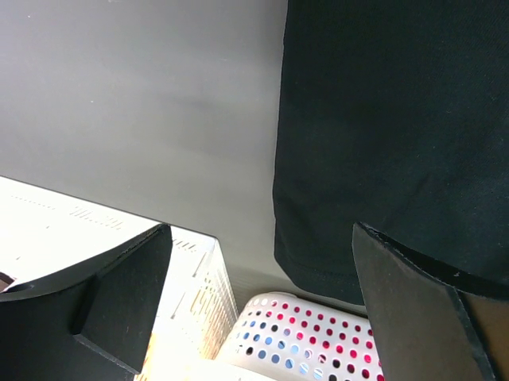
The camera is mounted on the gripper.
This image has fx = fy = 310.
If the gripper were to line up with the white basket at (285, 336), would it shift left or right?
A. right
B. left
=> A.
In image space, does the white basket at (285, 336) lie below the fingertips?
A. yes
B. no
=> A.
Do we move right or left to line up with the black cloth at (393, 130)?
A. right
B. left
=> A.
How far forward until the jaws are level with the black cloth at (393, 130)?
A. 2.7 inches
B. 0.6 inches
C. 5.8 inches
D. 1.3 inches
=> D.
